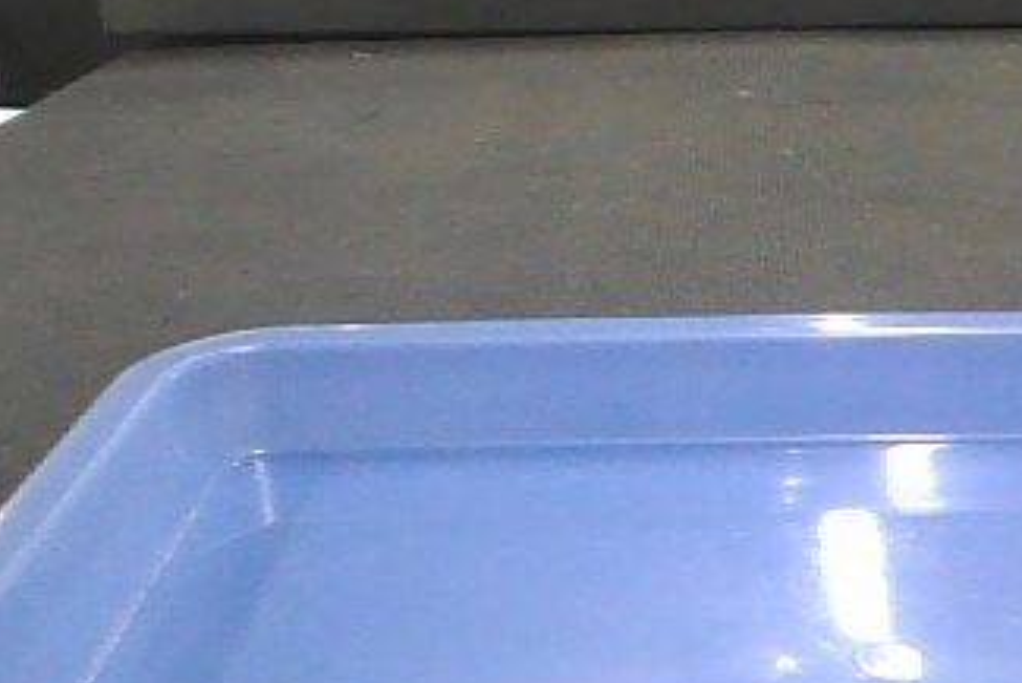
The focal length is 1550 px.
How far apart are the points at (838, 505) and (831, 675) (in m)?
0.076
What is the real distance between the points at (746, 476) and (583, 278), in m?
0.186
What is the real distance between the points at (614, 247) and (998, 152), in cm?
21.2
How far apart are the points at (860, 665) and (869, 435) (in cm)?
11.0
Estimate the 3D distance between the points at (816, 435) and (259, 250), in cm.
28.9
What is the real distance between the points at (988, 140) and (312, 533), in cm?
45.4
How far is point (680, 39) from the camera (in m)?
0.982
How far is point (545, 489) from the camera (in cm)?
41.2
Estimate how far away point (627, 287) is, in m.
0.570
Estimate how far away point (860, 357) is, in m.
0.430
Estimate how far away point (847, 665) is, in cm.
33.3
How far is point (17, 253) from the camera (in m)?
0.633
